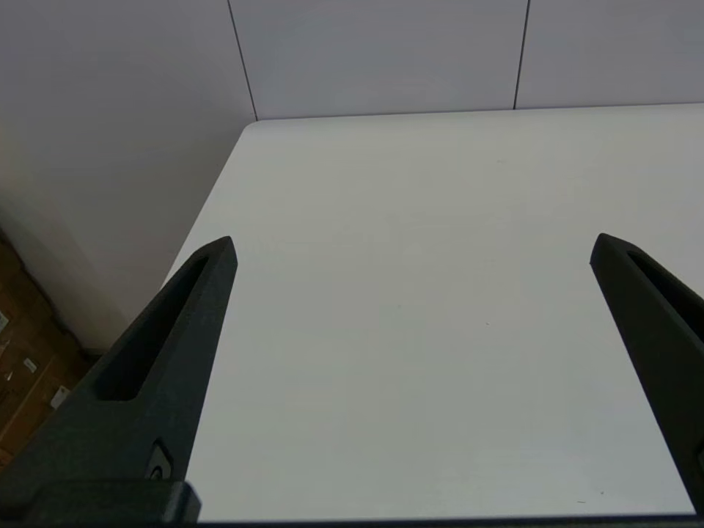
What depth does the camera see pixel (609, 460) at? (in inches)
12.2 inches
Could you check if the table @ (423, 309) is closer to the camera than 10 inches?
no
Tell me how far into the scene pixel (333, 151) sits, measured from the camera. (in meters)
0.648 meters
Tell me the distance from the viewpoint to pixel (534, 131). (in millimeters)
656 millimeters
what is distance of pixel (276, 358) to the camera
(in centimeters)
39.8 centimeters
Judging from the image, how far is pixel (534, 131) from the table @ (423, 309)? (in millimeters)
379 millimeters
